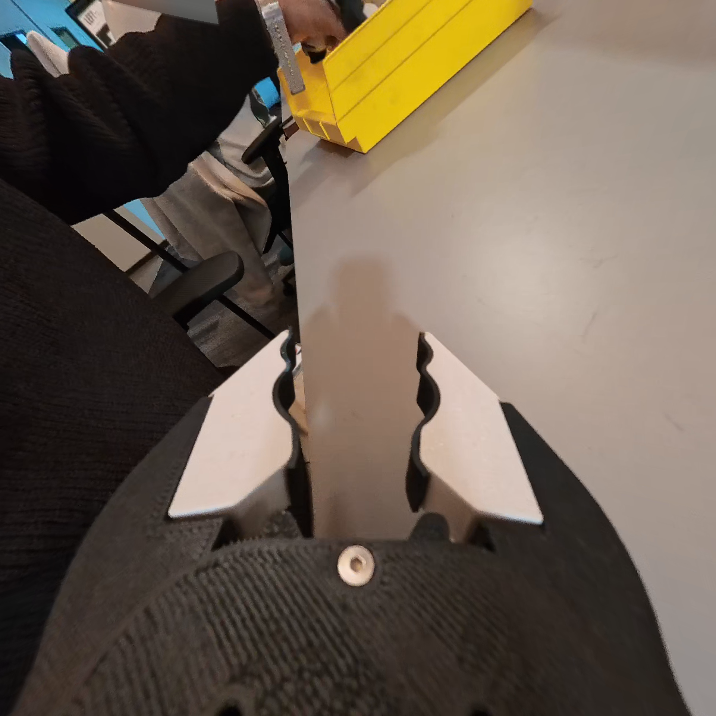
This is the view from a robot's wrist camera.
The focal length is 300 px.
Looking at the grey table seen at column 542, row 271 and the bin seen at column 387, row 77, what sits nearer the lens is the grey table.
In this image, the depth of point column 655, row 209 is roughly 6.6 in.
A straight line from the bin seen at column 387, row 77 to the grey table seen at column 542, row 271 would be 12.9 in long.
